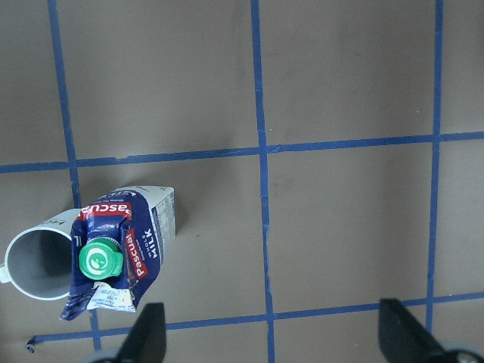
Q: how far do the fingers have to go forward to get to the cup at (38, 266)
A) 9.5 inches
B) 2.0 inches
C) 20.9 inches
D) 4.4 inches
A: A
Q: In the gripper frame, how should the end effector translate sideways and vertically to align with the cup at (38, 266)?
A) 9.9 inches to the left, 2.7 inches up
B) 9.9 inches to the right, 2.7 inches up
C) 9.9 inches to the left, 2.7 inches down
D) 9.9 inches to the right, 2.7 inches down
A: C
